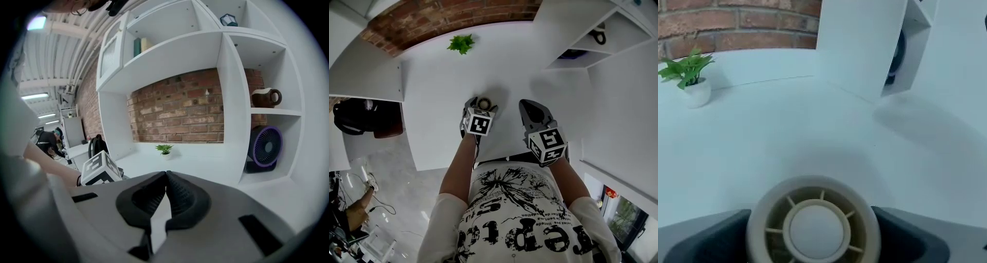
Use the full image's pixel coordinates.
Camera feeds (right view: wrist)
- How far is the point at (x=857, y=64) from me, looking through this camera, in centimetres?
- 34.5 cm.
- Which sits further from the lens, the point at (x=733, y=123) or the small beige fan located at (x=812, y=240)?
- The point at (x=733, y=123), it's more distant.
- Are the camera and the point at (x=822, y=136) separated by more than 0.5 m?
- no
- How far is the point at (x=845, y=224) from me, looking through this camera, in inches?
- Its depth is about 2.9 in.
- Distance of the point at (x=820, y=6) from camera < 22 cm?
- no
